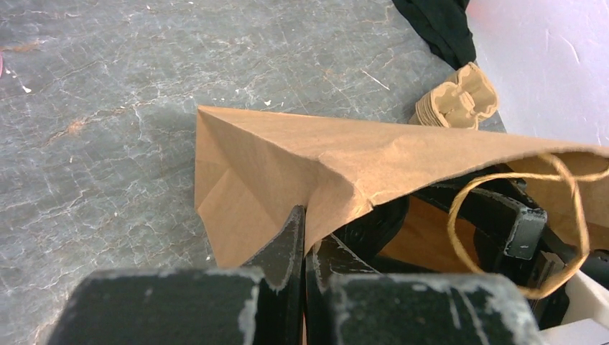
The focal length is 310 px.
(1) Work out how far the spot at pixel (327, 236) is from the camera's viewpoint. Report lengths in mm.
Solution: 102 millimetres
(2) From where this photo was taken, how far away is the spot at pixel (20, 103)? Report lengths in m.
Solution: 0.313 metres
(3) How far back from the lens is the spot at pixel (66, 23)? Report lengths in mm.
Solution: 355 millimetres
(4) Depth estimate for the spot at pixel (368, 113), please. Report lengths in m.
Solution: 0.539 metres
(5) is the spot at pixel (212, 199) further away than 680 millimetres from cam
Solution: no
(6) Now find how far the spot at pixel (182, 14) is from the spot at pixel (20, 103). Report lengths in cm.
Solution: 22.2 centimetres
